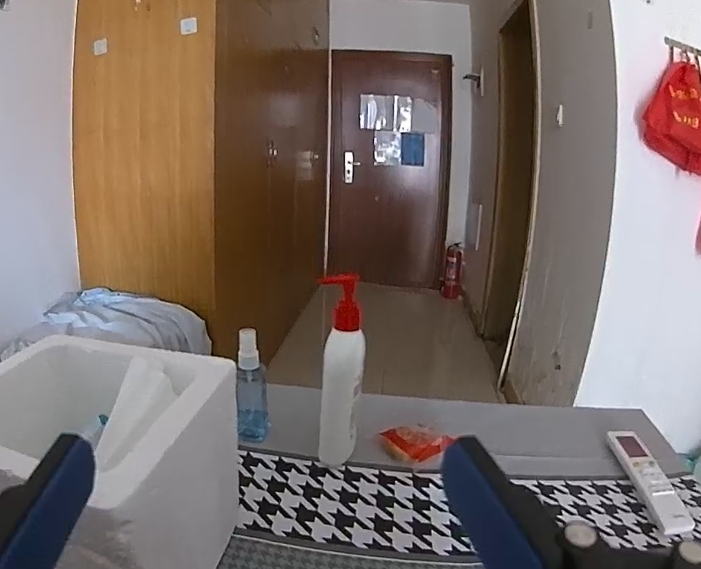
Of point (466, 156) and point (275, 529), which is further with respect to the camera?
point (466, 156)

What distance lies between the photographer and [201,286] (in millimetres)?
1507

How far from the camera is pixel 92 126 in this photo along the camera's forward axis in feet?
4.541

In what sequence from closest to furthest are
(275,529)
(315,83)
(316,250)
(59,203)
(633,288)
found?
(275,529) < (633,288) < (59,203) < (315,83) < (316,250)

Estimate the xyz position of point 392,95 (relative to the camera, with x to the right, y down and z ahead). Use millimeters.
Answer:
(395, -1574, 3609)

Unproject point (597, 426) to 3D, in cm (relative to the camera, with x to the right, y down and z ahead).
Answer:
(34.8, 18.4, 54.2)

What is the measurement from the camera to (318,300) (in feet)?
11.409

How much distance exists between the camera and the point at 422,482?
43.3cm

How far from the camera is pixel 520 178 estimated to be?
8.454 feet

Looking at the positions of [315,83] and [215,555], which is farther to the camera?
[315,83]

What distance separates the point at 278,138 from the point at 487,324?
1.713 m

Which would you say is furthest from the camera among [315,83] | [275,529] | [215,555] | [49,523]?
[315,83]

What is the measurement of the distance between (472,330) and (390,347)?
69.4 centimetres

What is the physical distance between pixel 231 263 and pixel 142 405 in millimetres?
1425

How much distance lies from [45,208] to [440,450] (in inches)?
58.42

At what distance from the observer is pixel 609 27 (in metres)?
1.086

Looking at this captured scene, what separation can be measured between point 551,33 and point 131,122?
67.35 inches

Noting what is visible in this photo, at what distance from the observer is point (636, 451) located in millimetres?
455

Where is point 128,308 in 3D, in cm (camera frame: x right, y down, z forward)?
(-75.1, 7.7, 142.3)

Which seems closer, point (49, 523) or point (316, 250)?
point (49, 523)

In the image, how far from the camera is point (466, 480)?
0.099m

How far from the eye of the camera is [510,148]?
2.555 metres

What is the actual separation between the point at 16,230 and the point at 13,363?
123.2 cm
